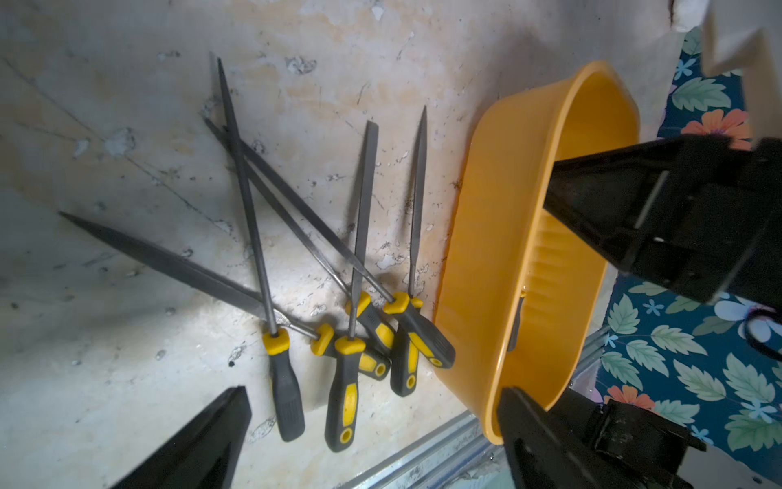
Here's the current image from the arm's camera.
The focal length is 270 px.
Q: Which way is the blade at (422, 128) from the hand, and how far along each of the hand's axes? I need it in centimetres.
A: right: 2.8, then up: 7.2, then forward: 12.6
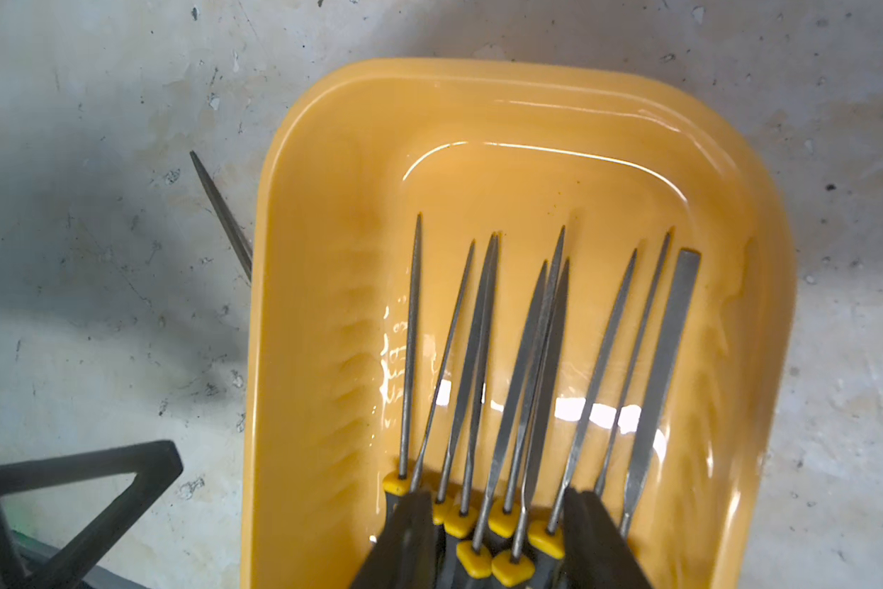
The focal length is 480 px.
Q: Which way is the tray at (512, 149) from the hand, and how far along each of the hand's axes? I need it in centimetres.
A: right: 1.1, then up: 3.4, then forward: 13.1
